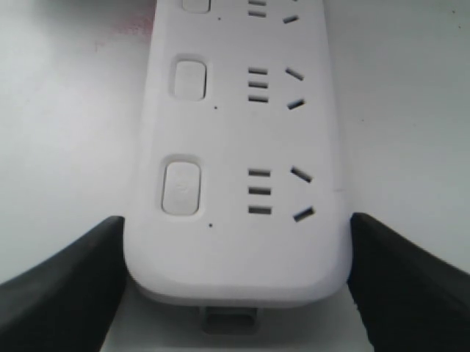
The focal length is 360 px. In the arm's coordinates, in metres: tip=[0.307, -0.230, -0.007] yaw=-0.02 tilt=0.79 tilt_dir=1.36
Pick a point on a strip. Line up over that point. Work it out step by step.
Strip: pixel (235, 250)
Where the gripper would land: (238, 255)
Gap right in the picture ~ -0.006 m
Gap up in the picture ~ -0.002 m
Picture right, in the arm's axes = (cos(yaw), sin(yaw)) = (cos(-0.02), sin(-0.02)) = (1.000, -0.020)
Picture up, in the arm's axes = (-sin(yaw), cos(yaw)) = (0.020, 1.000)
Move = gap right * picture right + gap up * picture up = -0.006 * (1.000, -0.020) + (-0.002) * (0.020, 1.000) = (-0.006, -0.002) m
Goal = tip + move = (0.307, -0.230) + (-0.006, -0.002) = (0.301, -0.232) m
Distance to move = sqrt((-0.006)**2 + (-0.002)**2) = 0.006 m
Lined up to begin with (within 0.02 m)? 0.006 < 0.02, so yes
